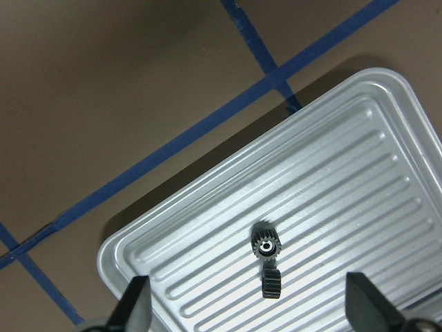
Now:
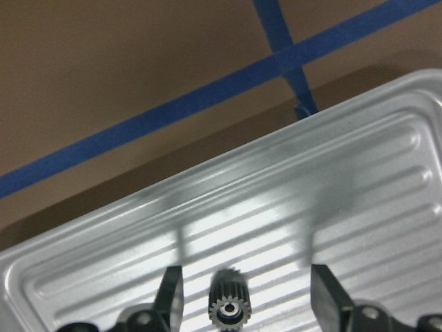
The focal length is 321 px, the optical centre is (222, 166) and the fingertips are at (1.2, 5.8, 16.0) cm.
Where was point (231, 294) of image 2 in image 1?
[266, 236]
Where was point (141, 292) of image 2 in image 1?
[206, 247]
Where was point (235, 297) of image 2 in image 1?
[268, 237]
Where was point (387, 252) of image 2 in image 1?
[365, 191]
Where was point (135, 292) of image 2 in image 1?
[202, 247]
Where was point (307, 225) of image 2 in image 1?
[308, 182]
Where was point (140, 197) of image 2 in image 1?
[195, 183]
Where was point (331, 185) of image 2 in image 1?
[319, 152]
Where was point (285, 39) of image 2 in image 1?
[272, 65]
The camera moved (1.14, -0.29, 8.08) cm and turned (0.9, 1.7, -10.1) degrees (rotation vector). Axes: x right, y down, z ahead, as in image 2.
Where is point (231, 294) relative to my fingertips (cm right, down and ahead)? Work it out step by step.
Same point in image 1: (266, 236)
Lens distortion: small
With the camera's turn undone = (266, 236) rotated by (-0.9, -1.7, 10.1) degrees = (243, 247)
Disparity in y = 247 - 294 = -47 px
Pixels from centre = 247 - 166 = 81 px
Depth = (focal length × move down - pixels from centre × move ahead) / disparity = (321 × (-0.29) - 81 × 8.08) / (-47) = (-93.09 - 654.48) / (-47) = -747.57 / (-47) = 15.9 cm
Right of the camera = (x - centre x) × depth / focal length = (231 - 222) × 15.9 / 321 = 0.4 cm
Down from the camera = (y - centre y) × depth / focal length = (294 - 166) × 15.9 / 321 = 6.3 cm
From the fingertips = (right, down, depth) - fingertips = (0.4, 6.3, 15.9) - (1.2, 5.8, 16.0) = (-0.8, 0.5, -0.1) cm
Between the fingers? yes
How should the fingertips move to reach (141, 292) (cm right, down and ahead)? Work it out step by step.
Same point in image 1: (206, 247)
Lens distortion: small
With the camera's turn undone = (206, 247) rotated by (-0.9, -1.7, 10.1) degrees = (182, 248)
Disparity in y = 248 - 292 = -44 px
Pixels from centre = 248 - 166 = 82 px
Depth = (focal length × move down - pixels from centre × move ahead) / disparity = (321 × (-0.29) - 82 × 8.08) / (-44) = (-93.09 - 662.56) / (-44) = -755.65 / (-44) = 17.2 cm
Right of the camera = (x - centre x) × depth / focal length = (141 - 222) × 17.2 / 321 = -4.3 cm
Down from the camera = (y - centre y) × depth / focal length = (292 - 166) × 17.2 / 321 = 6.8 cm
From the fingertips = (right, down, depth) - fingertips = (-4.3, 6.8, 17.2) - (1.2, 5.8, 16.0) = (-5.5, 1.0, 1.2) cm
Between the fingers? no
